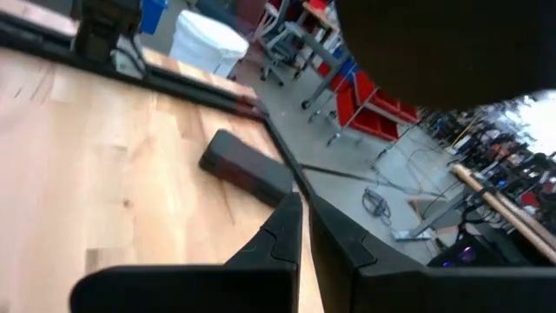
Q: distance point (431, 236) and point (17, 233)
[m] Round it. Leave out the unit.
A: 3.19
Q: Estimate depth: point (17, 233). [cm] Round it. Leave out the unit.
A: 24
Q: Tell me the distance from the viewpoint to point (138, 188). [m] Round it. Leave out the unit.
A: 0.35
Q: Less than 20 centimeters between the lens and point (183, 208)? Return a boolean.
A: False
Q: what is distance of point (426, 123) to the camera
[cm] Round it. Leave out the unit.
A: 525
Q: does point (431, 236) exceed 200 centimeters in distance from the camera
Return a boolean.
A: True
